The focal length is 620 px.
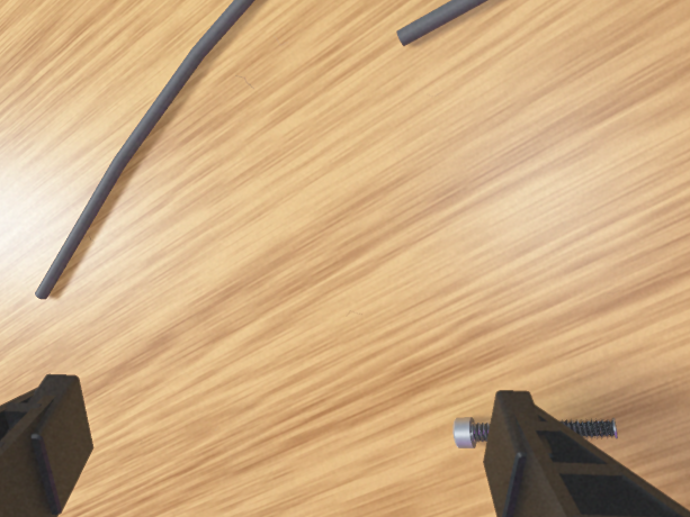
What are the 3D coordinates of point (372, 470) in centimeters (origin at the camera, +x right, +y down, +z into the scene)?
(0.8, 5.9, 17.5)

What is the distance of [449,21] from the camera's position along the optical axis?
0.161 m

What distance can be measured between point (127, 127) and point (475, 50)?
0.372ft

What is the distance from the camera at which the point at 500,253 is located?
159 millimetres

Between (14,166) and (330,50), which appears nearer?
(330,50)

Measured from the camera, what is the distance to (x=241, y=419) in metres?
0.191

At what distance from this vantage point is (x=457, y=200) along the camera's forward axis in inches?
6.41

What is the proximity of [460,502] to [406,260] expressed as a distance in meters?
0.066

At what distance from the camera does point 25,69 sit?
0.716 ft

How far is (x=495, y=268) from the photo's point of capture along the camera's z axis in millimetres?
160

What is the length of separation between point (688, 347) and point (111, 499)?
183 mm

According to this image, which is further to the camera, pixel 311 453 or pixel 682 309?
pixel 311 453

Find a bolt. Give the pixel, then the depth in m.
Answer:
[480, 431], 0.158 m

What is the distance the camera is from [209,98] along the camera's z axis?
19.0 cm

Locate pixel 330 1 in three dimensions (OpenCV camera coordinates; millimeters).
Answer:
(-4, -72, 173)

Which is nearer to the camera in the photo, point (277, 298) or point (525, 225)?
point (525, 225)

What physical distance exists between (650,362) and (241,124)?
127 mm

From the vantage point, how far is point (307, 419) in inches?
7.18
